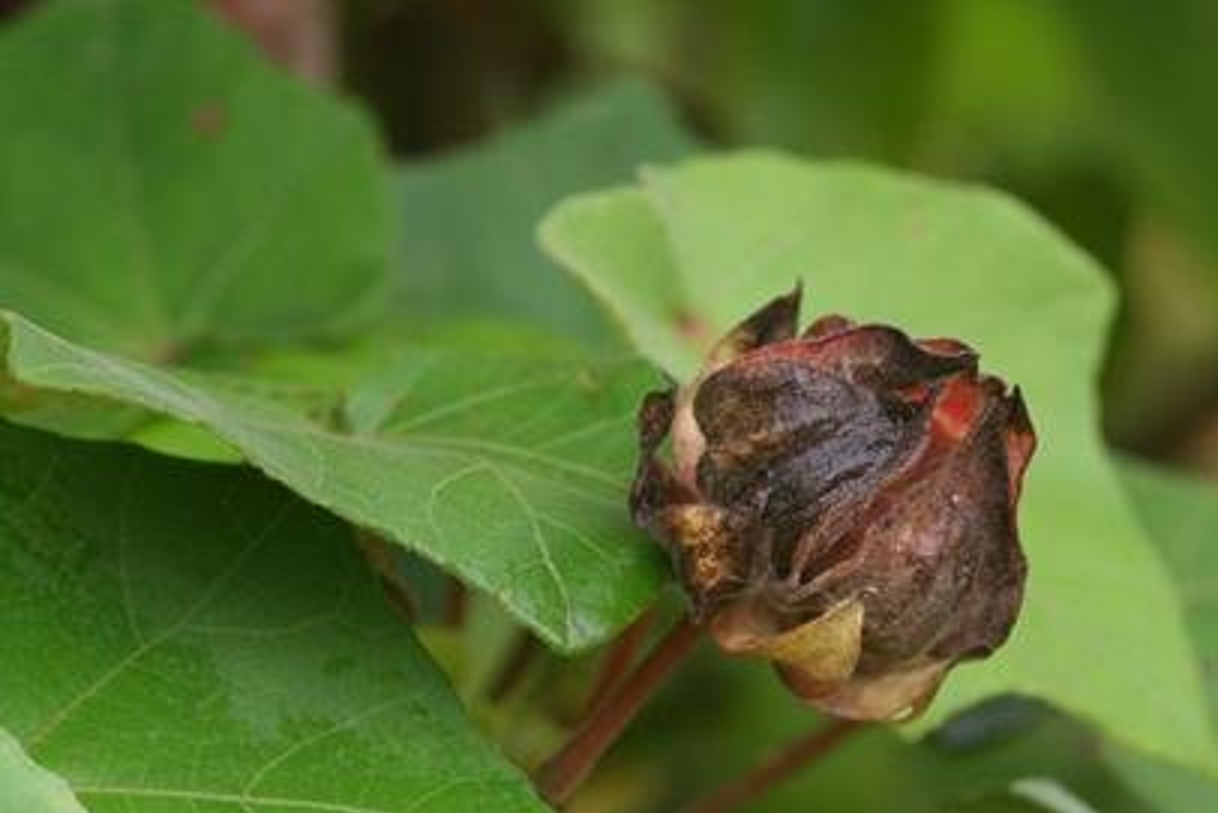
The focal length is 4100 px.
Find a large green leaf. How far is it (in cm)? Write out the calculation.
Location: (928, 292)
Endpoints: (706, 160), (1210, 760)
Size in pixels = sqrt((1210 - 706)^2 + (760 - 160)^2) = 784 px
Real size ≈ 6.2 cm
Distance from the camera = focal length * real size / size in pixels = 4100 * 6.2 / 784 = 32.4 cm
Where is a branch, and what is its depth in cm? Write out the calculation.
Location: (613, 715)
Endpoints: (544, 796), (694, 625)
Size in pixels = sqrt((694 - 544)^2 + (796 - 625)^2) = 227 px
Real size ≈ 1.5 cm
Distance from the camera = focal length * real size / size in pixels = 4100 * 1.5 / 227 = 27.1 cm
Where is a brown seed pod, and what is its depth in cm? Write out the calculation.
Location: (841, 505)
Endpoints: (712, 355), (973, 655)
Size in pixels = sqrt((973 - 712)^2 + (655 - 355)^2) = 398 px
Real size ≈ 2.4 cm
Distance from the camera = focal length * real size / size in pixels = 4100 * 2.4 / 398 = 24.7 cm
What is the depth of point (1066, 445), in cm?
32.8
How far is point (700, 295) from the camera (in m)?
0.32
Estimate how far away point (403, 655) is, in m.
0.26
